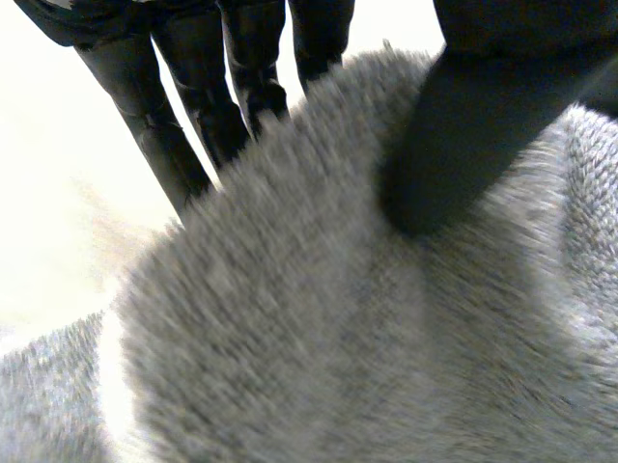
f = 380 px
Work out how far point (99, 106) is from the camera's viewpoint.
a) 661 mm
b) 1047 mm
a
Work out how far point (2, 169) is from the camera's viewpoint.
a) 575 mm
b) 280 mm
a
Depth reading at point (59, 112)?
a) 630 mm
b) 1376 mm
a
